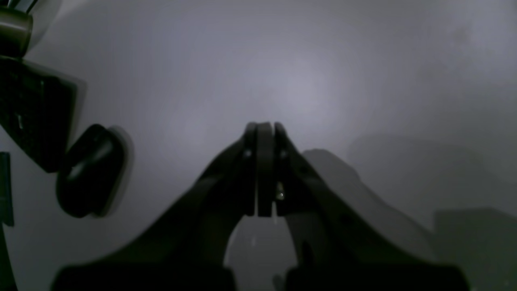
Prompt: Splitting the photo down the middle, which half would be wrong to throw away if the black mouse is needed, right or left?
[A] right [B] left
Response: B

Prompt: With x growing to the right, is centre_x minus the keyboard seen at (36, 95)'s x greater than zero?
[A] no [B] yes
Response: B

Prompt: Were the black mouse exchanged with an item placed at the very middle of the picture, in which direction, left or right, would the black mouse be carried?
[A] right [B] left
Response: A

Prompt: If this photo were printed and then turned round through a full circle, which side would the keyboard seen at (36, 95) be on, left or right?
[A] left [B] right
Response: A

